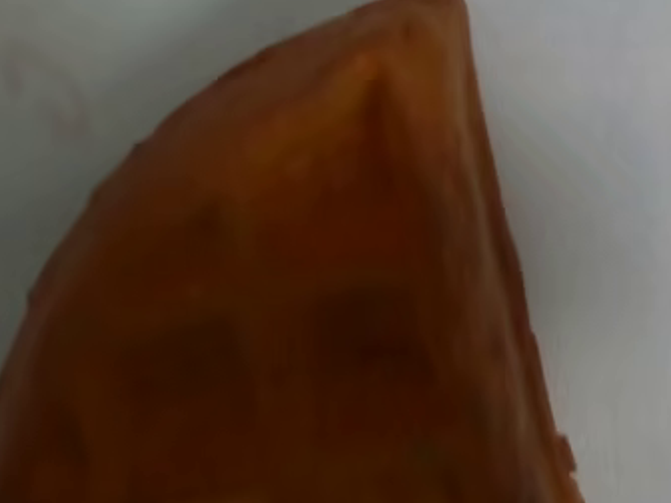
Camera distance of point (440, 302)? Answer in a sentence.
Point (440, 302) sits 14.3 centimeters from the camera.

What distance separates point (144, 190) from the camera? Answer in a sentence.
Looking through the camera, point (144, 190) is about 14.3 centimeters away.

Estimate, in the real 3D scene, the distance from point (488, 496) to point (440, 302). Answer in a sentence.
From point (488, 496) to point (440, 302) it is 2.4 centimeters.

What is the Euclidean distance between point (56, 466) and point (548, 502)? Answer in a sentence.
As the crow flies, point (56, 466) to point (548, 502) is 6.0 centimeters.

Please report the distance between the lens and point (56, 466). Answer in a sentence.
The camera sees point (56, 466) at a depth of 14.7 centimeters.

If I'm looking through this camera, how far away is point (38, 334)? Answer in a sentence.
The camera depth at point (38, 334) is 14.6 centimeters.

